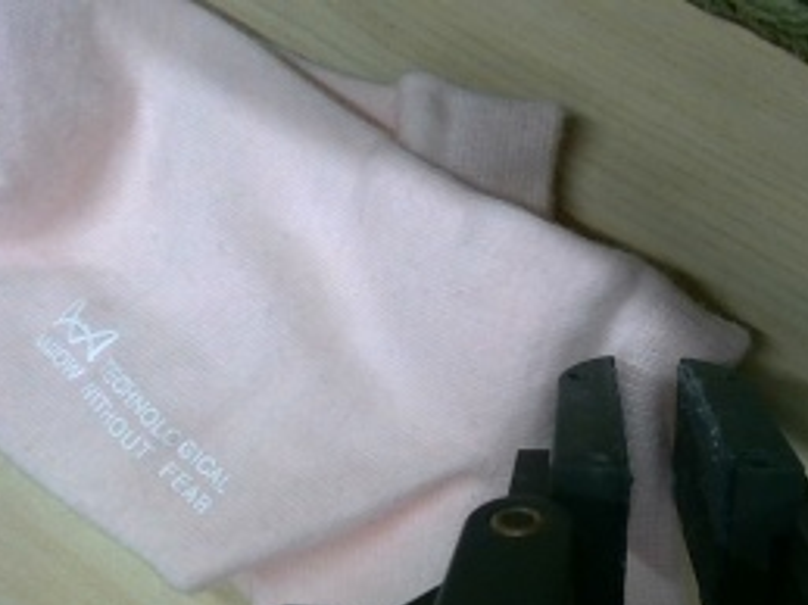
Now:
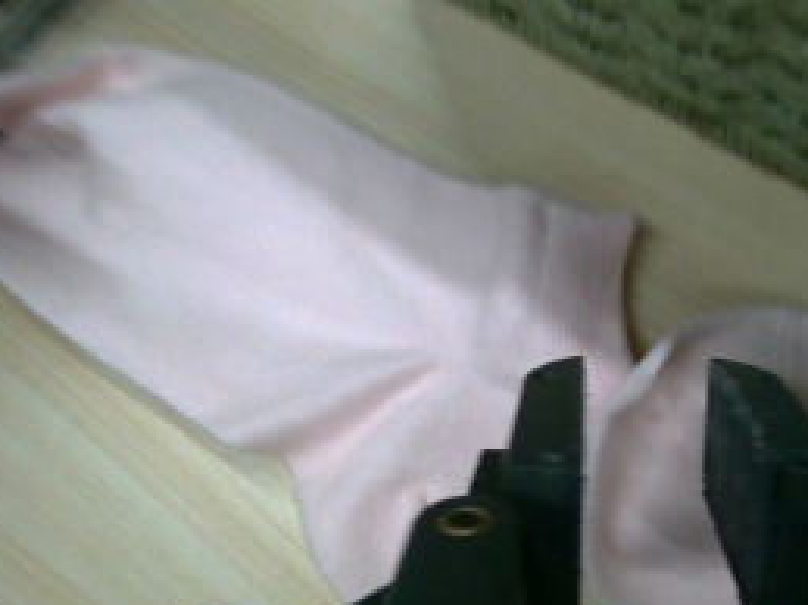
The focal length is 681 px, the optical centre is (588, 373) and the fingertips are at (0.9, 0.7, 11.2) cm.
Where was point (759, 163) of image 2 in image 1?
[708, 4]
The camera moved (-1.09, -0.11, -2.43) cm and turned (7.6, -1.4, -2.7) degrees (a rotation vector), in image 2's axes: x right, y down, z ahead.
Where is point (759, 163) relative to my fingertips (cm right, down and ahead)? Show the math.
In image 1: (708, 4)
Lens distortion: small
Without the rotation = (708, 4) rotated by (-7.6, 1.4, 2.7) degrees = (732, 118)
Shift in y = 118 - 163 = -45 px
Pixels from centre = 118 - 373 = -255 px
Depth = (focal length * move down - pixels from centre * move ahead) / shift = (681 * (-0.11) - (-255) * (-2.43)) / (-45) = (-74.91 - 619.65) / (-45) = -694.56 / (-45) = 15.4 cm
Right of the camera = (x - centre x) * depth / focal length = (759 - 588) * 15.4 / 681 = 3.9 cm
Down from the camera = (y - centre y) * depth / focal length = (163 - 373) * 15.4 / 681 = -4.7 cm
Offset = (right, down, depth) - fingertips = (3.9, -4.7, 15.4) - (0.9, 0.7, 11.2) = (3.0, -5.4, 4.2) cm
Between the fingers? no
